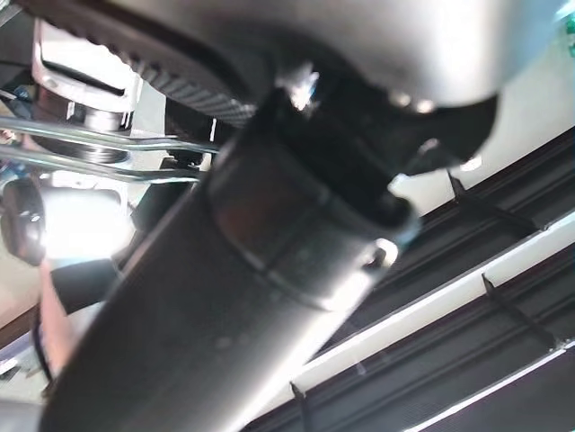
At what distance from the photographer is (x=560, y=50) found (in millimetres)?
649

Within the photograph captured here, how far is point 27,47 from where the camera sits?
400mm

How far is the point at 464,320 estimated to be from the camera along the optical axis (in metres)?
0.775

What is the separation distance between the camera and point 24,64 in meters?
0.431

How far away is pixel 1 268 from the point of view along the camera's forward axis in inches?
29.25

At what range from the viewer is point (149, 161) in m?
0.689

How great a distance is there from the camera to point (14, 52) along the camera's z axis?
1.290 feet

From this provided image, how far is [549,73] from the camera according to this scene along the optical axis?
669 mm
